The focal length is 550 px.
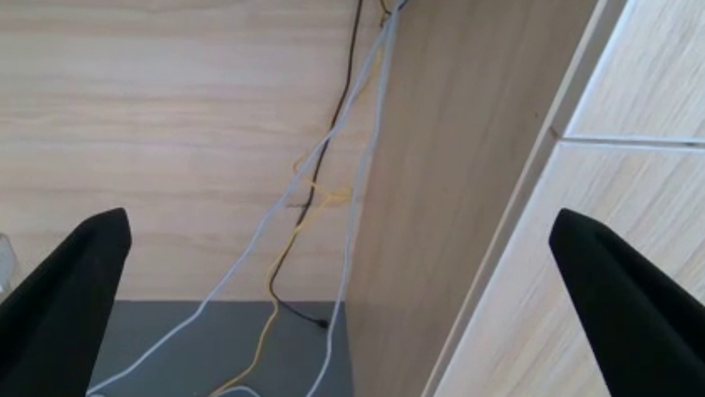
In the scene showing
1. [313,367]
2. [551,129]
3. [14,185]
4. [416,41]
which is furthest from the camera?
[313,367]

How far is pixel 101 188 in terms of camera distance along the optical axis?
0.992 m

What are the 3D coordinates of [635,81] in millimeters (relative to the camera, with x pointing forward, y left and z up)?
(343, -160, 65)

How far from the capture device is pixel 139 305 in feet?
3.867

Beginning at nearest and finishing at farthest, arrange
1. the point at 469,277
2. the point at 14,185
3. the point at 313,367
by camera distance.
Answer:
the point at 469,277
the point at 14,185
the point at 313,367

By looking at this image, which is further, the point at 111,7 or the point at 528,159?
the point at 111,7

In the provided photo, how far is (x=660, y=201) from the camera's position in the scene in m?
0.412

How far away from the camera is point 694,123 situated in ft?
1.204

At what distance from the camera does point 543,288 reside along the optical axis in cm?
47.9

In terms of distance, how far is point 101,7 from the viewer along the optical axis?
792mm

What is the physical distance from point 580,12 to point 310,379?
902 mm

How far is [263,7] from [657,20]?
0.597 m

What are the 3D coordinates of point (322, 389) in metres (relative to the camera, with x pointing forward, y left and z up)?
(1.090, 0.060, -0.384)

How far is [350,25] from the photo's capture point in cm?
84.0

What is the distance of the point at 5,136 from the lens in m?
0.910

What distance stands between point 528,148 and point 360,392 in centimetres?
71.6

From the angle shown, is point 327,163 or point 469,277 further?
point 327,163

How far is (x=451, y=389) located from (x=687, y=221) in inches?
10.99

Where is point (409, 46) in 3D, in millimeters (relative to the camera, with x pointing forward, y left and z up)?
(771, -73, 196)

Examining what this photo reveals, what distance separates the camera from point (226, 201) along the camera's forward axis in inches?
40.71

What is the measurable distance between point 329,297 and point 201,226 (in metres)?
0.330

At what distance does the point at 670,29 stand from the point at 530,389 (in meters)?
0.396

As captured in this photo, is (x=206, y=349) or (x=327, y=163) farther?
(x=206, y=349)
